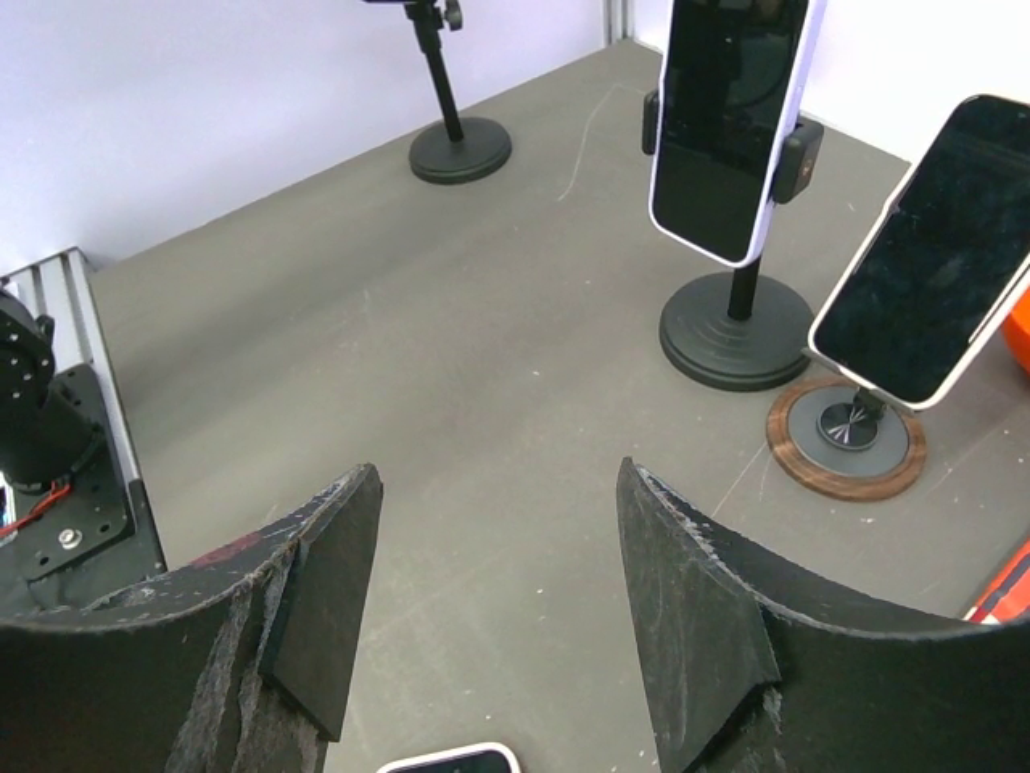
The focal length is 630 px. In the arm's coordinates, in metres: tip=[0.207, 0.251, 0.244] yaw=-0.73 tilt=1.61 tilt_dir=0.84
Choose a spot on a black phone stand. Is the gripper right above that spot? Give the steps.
Black phone stand: pixel (742, 345)
Going straight down, the gripper lands at: (557, 732)
Error right in the image ≈ 0.144 m
Error up in the image ≈ 0.238 m
Image right, in the arm's axes = (cos(yaw), sin(yaw)) = (cos(-0.73), sin(-0.73)) = (0.745, -0.667)
Image up, in the arm's axes = (-sin(yaw), cos(yaw)) = (0.667, 0.745)
Move = error right × image right + error up × image up = 0.144 × (0.745, -0.667) + 0.238 × (0.667, 0.745) = (0.266, 0.081) m
New position = tip + move = (0.207, 0.251) + (0.266, 0.081) = (0.473, 0.332) m
Distance to move = √(0.266² + 0.081²) = 0.278 m
Lined up (within 0.02 m)? 0.278 ≥ 0.02, so no
